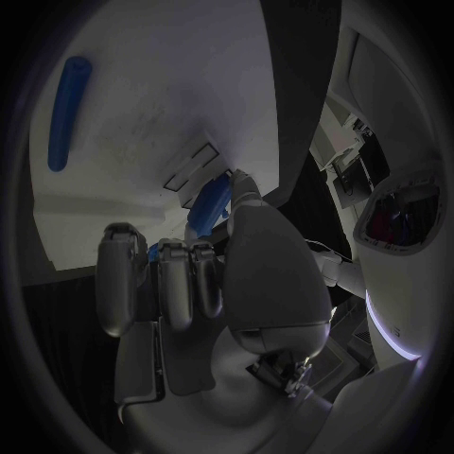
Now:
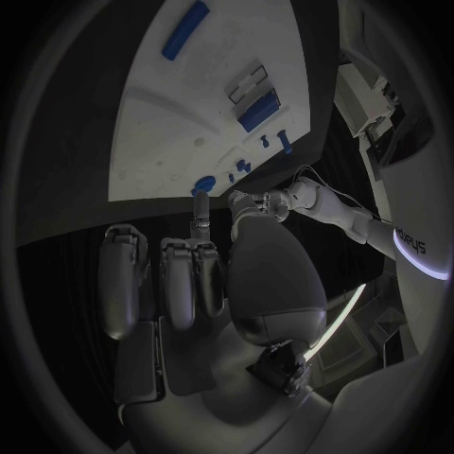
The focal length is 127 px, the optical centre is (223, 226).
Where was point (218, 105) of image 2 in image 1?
[154, 189]
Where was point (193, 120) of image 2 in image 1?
[123, 213]
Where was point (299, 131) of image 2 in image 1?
[264, 190]
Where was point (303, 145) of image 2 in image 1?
[269, 197]
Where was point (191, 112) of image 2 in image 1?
[121, 202]
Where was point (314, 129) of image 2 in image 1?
[282, 182]
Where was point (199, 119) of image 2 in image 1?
[133, 207]
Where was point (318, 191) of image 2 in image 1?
hidden
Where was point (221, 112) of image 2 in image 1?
[162, 194]
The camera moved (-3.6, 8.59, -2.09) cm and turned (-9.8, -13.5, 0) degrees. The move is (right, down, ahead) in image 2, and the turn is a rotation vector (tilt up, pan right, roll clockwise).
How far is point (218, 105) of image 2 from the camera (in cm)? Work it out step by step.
Same point in image 1: (154, 189)
Lens distortion: too large to triangulate
Depth by eye ≈ 15.1 cm
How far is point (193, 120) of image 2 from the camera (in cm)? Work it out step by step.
Same point in image 1: (123, 213)
Lens distortion: too large to triangulate
Depth by eye ≈ 14.9 cm
